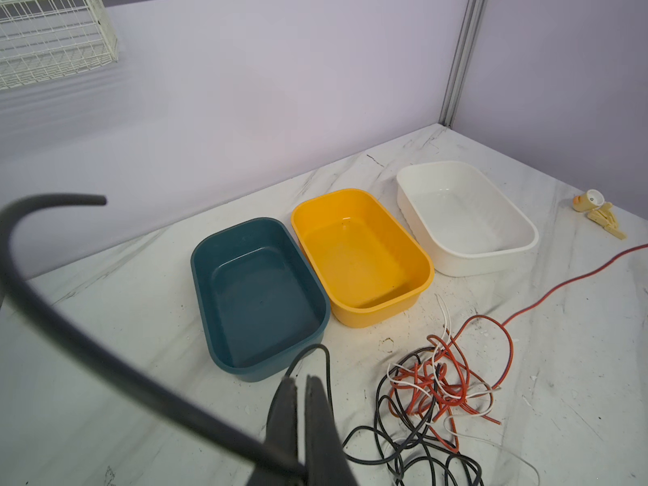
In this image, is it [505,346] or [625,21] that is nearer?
[505,346]

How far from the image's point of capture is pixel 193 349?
15.57 inches

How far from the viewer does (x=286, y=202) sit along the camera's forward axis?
0.623 metres

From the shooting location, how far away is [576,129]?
2.110ft

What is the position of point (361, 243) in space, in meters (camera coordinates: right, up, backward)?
(0.067, -0.001, -0.525)

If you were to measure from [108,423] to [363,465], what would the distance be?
1.050 ft

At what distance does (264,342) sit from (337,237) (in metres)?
0.231

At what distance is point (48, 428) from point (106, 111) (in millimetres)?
454

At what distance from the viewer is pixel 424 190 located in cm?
61.5

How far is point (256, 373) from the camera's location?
32.2 cm

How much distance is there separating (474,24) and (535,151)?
0.339 meters

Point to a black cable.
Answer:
[12, 280]

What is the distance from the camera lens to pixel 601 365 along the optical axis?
1.236 feet

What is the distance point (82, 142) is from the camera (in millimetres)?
449

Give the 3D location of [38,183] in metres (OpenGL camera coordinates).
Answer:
(-0.510, 0.099, -0.448)

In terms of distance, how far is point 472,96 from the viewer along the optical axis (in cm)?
80.9

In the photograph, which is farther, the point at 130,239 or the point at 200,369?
the point at 130,239

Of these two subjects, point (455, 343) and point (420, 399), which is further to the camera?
point (455, 343)
